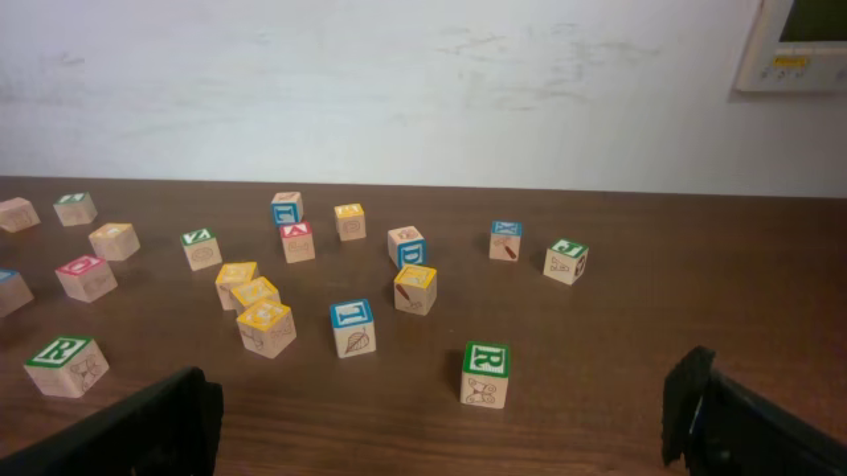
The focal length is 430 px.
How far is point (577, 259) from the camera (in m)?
0.416
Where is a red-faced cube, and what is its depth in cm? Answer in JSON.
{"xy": [86, 278], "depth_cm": 39.7}
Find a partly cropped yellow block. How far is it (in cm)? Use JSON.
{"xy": [240, 273], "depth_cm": 38.7}
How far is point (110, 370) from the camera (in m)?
0.327
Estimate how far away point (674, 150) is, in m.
0.605
